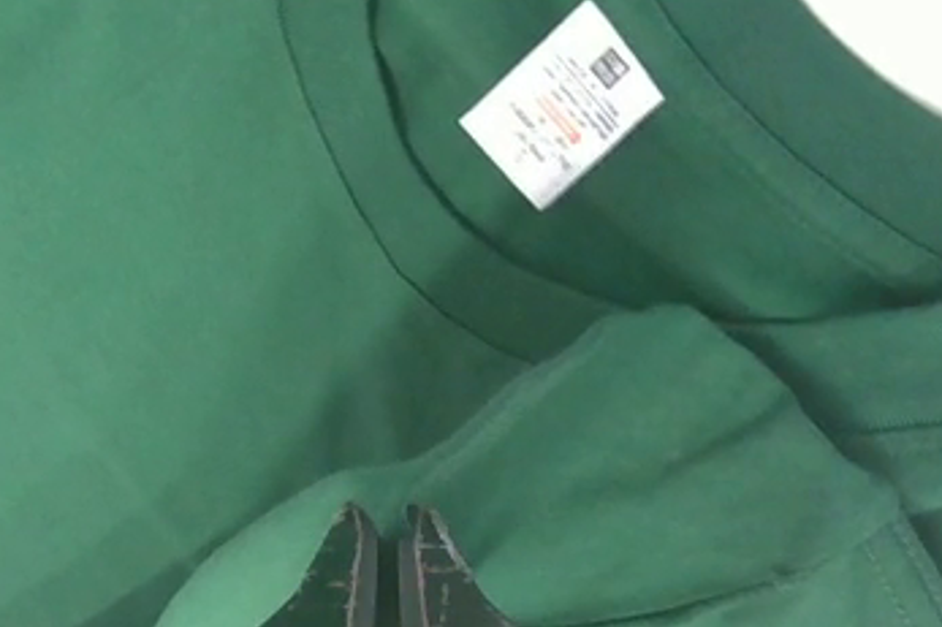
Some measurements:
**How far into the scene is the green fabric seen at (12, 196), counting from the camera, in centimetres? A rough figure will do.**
About 33 cm

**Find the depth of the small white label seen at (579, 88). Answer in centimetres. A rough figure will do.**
About 21 cm

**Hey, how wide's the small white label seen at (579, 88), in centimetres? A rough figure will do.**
About 3 cm

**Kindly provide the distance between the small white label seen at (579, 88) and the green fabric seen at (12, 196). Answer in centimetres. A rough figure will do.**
About 20 cm

